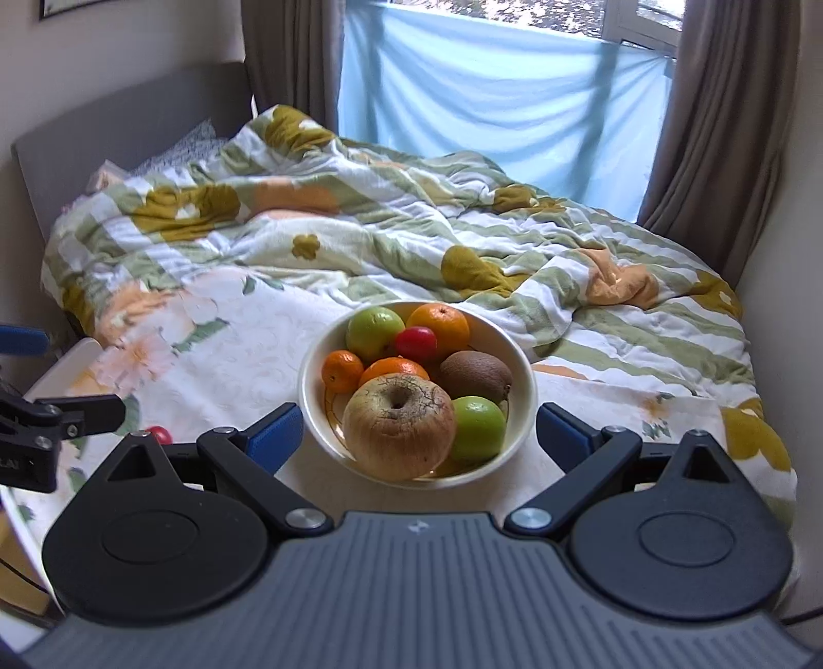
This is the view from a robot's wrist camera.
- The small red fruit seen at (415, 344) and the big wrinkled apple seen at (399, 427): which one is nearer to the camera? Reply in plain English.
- Weighing the small red fruit seen at (415, 344) against the big wrinkled apple seen at (399, 427) for camera distance, the nearer is the big wrinkled apple.
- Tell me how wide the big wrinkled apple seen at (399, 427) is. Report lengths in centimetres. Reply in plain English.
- Edge to edge, the big wrinkled apple seen at (399, 427) spans 6.9cm.
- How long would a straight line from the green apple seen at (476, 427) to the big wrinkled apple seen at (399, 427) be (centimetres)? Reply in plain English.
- The vector from the green apple seen at (476, 427) to the big wrinkled apple seen at (399, 427) has a length of 7.1cm.
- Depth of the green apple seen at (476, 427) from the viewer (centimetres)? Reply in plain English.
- Seen from the camera, the green apple seen at (476, 427) lies at a depth of 25.5cm.
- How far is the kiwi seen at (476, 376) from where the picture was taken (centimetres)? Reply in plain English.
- Seen from the camera, the kiwi seen at (476, 376) lies at a depth of 29.8cm.
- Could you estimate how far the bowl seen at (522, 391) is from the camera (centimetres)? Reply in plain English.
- The picture puts the bowl seen at (522, 391) at a depth of 30.8cm.
